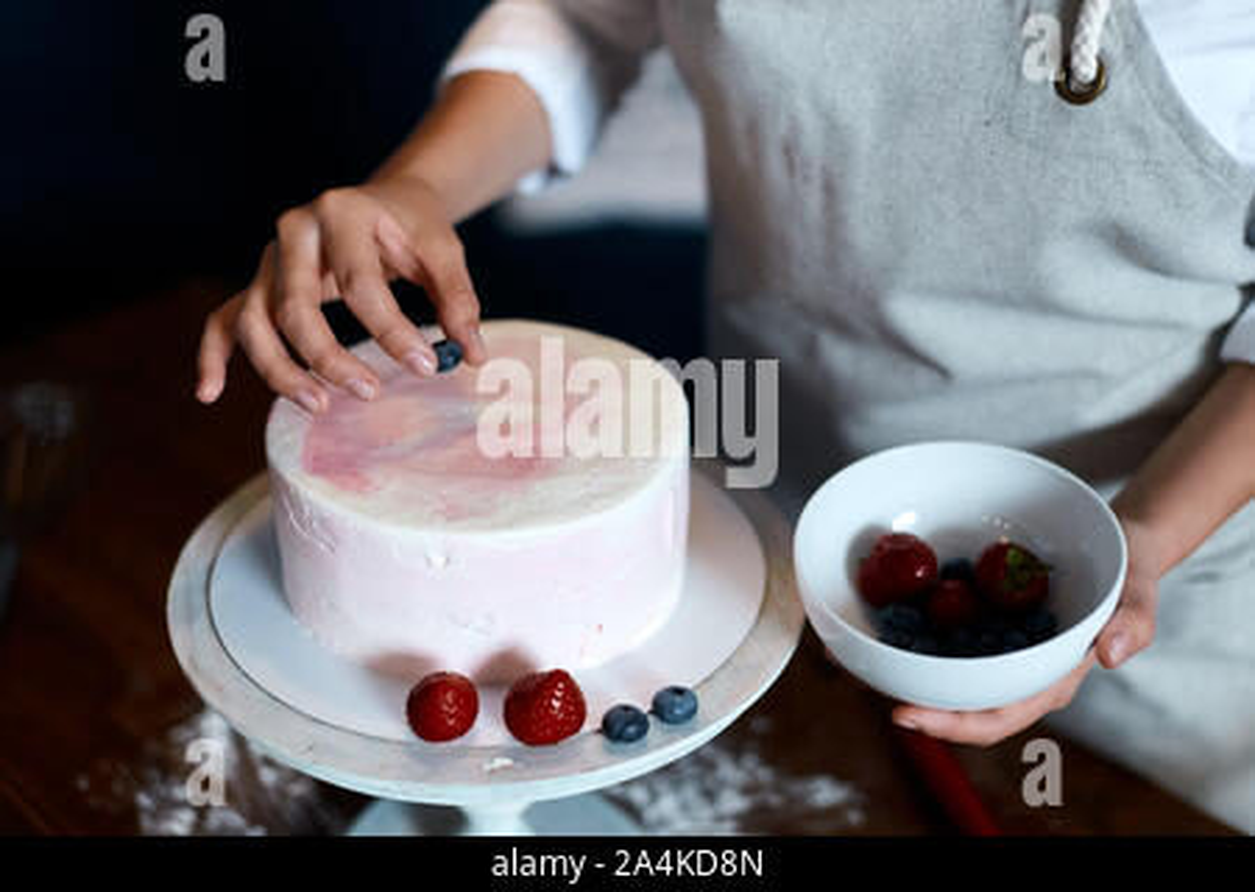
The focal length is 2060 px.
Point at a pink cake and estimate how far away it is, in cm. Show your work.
Position in the image: (483, 511)
Opposite edges: (283, 550), (684, 466)
Size in pixels = sqrt((684 - 283)**2 + (550 - 466)**2) = 410 px
True size ~ 19.0 cm
Distance from the camera = focal length * true size / size in pixels = 2060 * 19.0 / 410 = 95.5 cm
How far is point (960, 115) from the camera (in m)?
1.003
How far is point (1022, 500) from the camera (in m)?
1.000
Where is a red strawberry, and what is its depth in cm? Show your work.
Position in the image: (545, 709)
Opposite edges: (506, 723), (581, 692)
Size in pixels = sqrt((581 - 506)**2 + (723 - 692)**2) = 81 px
True size ~ 3.6 cm
Distance from the camera = focal length * true size / size in pixels = 2060 * 3.6 / 81 = 91.6 cm
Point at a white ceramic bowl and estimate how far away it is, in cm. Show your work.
Position in the image: (960, 531)
Opposite edges: (796, 558), (1125, 567)
Size in pixels = sqrt((1125 - 796)**2 + (567 - 558)**2) = 329 px
True size ~ 15.8 cm
Distance from the camera = focal length * true size / size in pixels = 2060 * 15.8 / 329 = 98.9 cm
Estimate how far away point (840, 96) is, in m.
1.027
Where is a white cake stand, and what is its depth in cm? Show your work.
Position in the image: (497, 762)
Opposite edges: (213, 706), (787, 662)
Size in pixels = sqrt((787 - 213)**2 + (706 - 662)**2) = 576 px
True size ~ 25.9 cm
Distance from the camera = focal length * true size / size in pixels = 2060 * 25.9 / 576 = 92.6 cm
